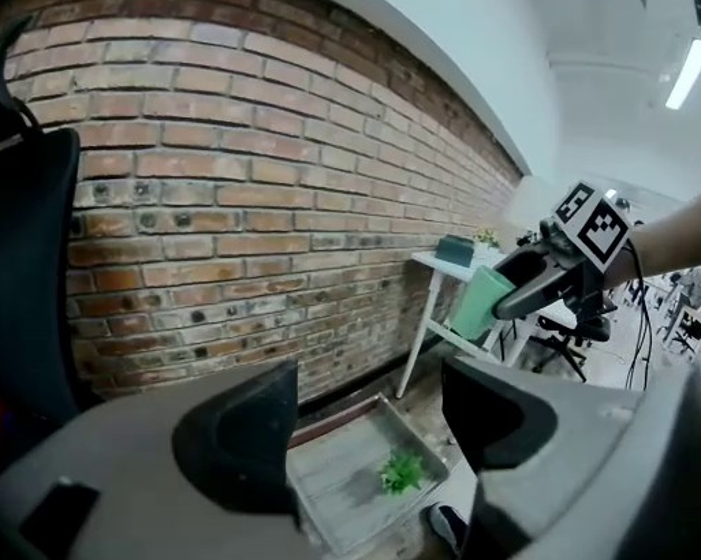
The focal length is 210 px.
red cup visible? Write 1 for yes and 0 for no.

0

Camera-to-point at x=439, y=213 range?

87.0 cm

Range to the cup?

22.7 cm

